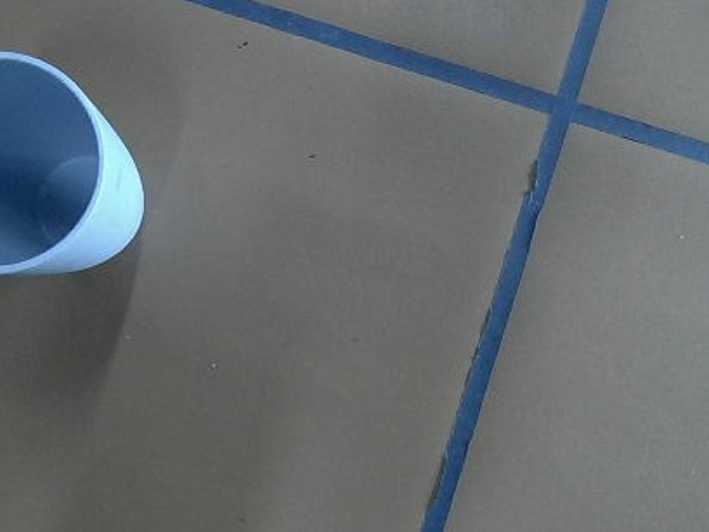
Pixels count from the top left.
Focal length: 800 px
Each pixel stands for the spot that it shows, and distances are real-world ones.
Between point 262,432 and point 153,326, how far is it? Around 3 inches
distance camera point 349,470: Around 15 inches
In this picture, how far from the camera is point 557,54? Around 16 inches
